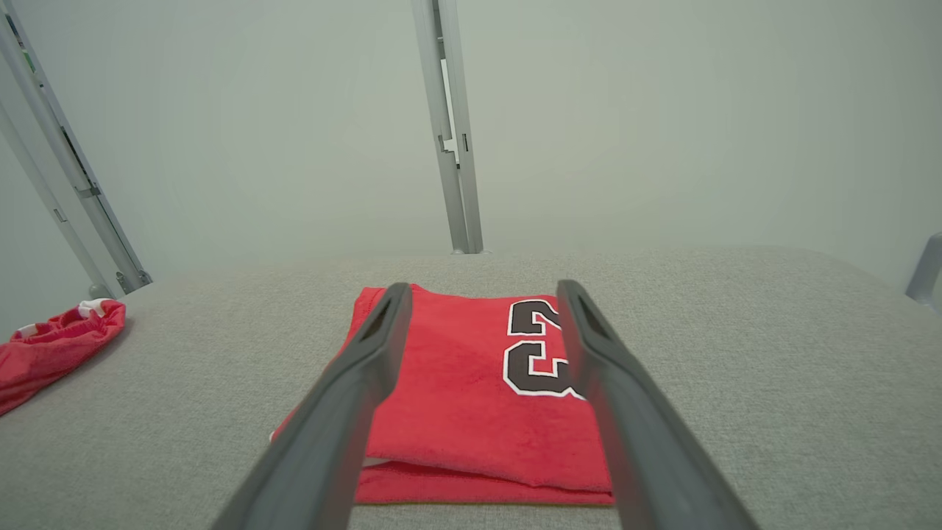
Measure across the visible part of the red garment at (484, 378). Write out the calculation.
Actual span ≈ 15.2 cm
Opposite edges: (484, 502), (485, 298)
Span in pixels = sqrt((485 - 484)^2 + (502 - 298)^2) = 204 px
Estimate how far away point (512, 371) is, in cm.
25.0
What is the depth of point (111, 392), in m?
0.334
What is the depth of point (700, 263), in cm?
42.6
